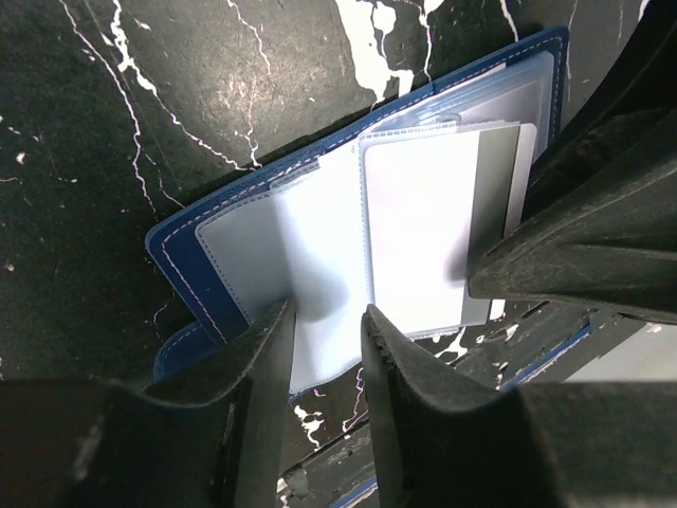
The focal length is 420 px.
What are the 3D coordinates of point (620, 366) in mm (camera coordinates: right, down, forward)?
(293, 111, 415)

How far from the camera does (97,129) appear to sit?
0.098m

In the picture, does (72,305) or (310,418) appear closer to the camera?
(72,305)

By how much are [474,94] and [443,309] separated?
0.081 metres

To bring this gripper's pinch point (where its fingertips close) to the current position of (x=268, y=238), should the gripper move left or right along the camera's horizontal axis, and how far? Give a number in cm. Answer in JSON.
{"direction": "left", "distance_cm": 1.8}

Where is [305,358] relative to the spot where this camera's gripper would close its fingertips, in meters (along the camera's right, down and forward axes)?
(-0.009, 0.022, 0.017)

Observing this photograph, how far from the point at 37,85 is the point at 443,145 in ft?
0.354

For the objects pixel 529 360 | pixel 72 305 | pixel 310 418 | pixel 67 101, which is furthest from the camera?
pixel 529 360

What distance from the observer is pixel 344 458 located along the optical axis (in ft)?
0.796

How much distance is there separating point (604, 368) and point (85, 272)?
17.49 inches

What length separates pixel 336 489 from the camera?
25.8 centimetres

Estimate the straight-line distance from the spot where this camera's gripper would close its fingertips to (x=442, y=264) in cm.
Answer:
4.7

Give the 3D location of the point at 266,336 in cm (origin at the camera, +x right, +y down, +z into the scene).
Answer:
(-1.6, 2.0, 10.5)

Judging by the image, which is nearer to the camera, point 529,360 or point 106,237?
point 106,237

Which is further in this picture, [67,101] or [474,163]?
[474,163]

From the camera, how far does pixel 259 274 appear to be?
13.8 cm

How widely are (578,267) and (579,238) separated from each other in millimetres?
12

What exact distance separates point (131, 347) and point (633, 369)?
1.677ft

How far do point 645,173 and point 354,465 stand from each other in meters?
0.221

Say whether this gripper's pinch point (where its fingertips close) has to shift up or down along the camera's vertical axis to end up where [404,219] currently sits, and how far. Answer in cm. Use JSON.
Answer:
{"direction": "up", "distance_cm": 3.2}

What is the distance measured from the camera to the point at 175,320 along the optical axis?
0.136 meters

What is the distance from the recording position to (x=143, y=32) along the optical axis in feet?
0.305

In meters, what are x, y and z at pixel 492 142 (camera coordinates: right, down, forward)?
(0.053, -0.038, 0.135)

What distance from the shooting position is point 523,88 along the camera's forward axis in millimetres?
146

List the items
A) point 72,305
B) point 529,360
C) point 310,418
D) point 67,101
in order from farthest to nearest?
point 529,360 > point 310,418 > point 72,305 > point 67,101

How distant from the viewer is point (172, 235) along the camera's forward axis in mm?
119

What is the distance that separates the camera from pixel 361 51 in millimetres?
120
